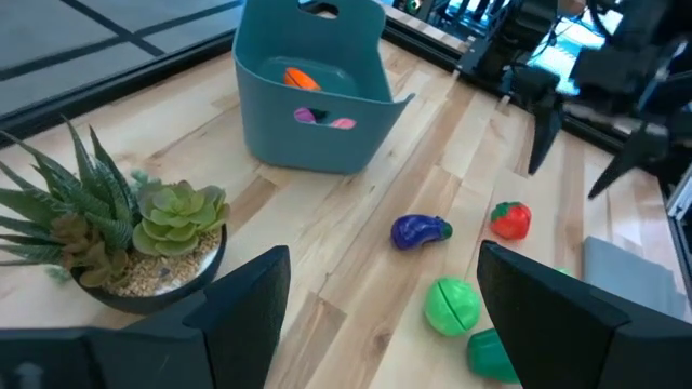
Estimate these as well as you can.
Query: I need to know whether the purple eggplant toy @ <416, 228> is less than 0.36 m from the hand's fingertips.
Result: Yes
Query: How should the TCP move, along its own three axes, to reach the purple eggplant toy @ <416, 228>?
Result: Right: 5.9 cm, down: 9.8 cm, forward: 23.5 cm
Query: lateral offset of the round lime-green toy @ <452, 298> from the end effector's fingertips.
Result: Right: 7.9 cm
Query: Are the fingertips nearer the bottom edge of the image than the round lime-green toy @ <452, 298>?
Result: No
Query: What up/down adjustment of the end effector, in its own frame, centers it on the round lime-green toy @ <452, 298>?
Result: Down: 13.0 cm
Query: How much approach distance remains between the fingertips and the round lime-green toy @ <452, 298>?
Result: 15.9 cm
